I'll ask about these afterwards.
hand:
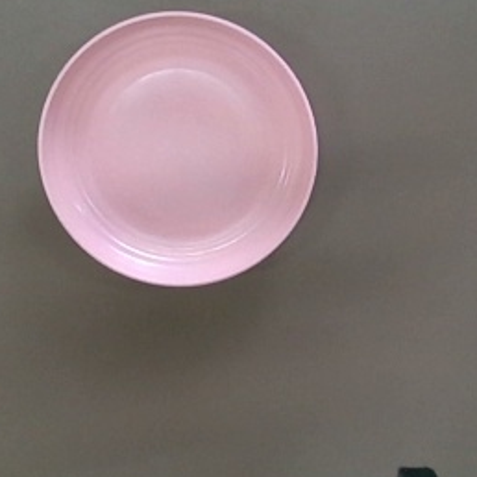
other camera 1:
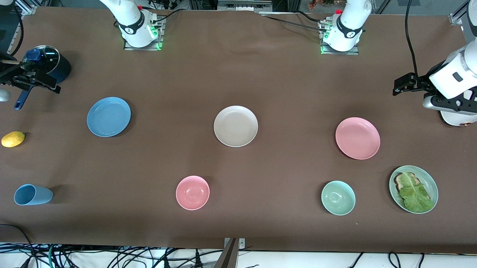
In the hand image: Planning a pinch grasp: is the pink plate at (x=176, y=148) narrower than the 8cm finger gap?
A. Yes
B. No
B

